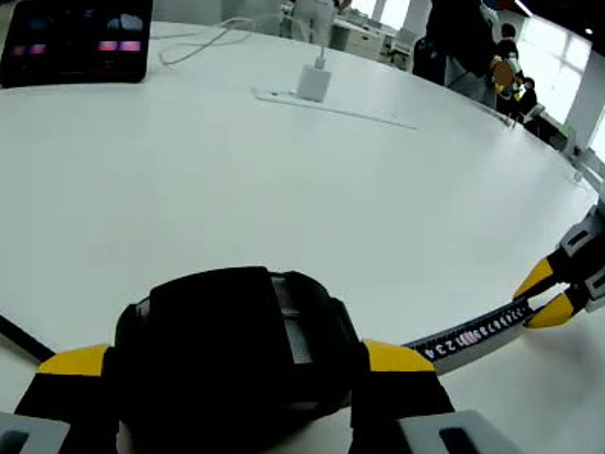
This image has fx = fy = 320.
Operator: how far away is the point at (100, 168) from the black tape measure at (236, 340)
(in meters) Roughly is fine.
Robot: 0.22 metres
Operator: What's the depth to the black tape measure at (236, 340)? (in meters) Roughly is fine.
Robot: 0.08 metres
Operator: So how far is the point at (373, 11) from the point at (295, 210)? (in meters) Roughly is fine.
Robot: 6.68 metres
